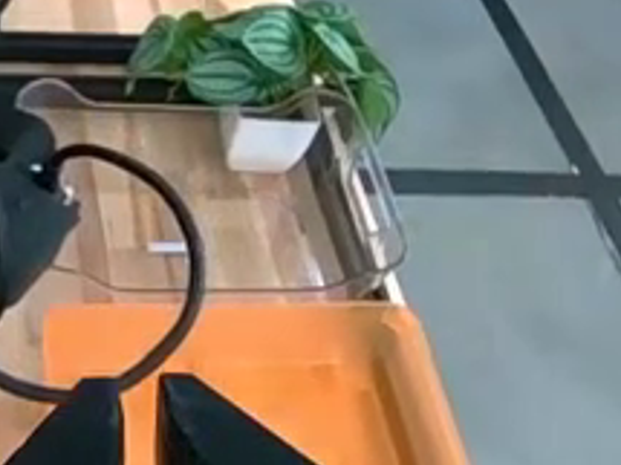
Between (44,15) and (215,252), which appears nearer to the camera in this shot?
(215,252)

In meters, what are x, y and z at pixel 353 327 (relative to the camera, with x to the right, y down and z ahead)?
(0.026, 0.066, 0.674)

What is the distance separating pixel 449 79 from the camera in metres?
2.350

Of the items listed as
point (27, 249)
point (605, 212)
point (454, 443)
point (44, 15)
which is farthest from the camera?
point (605, 212)

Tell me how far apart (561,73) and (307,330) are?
1.965 m

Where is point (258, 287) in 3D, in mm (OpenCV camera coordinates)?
(-41, 41, 722)

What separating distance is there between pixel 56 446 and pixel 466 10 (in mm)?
2565

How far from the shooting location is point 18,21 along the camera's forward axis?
0.817m

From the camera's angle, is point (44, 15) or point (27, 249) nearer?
point (27, 249)

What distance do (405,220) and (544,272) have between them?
11.29 inches

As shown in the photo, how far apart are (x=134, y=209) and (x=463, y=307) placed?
4.138 feet

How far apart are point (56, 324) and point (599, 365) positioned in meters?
1.526

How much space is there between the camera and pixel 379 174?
30.67 inches

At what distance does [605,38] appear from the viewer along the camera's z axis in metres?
2.626

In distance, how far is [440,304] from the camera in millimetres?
1900

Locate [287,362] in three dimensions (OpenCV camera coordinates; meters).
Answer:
(-0.019, 0.092, 0.683)

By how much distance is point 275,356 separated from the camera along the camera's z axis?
674mm

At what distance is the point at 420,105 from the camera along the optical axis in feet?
7.412

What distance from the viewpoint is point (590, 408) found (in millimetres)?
1857

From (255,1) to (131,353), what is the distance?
436 mm

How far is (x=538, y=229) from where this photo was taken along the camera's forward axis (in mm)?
2114

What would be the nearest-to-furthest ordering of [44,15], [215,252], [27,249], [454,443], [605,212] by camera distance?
[27,249], [454,443], [215,252], [44,15], [605,212]

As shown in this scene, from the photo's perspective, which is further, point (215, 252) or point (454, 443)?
point (215, 252)
